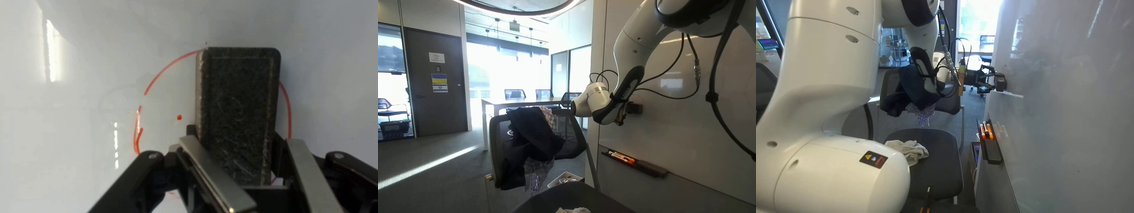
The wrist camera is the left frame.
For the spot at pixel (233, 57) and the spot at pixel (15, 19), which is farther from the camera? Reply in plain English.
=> The spot at pixel (15, 19) is further away.
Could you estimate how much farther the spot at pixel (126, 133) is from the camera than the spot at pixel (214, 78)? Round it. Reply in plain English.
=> Something like 4 centimetres.
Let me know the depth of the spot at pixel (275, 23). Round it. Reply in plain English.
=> It's roughly 16 centimetres from the lens.
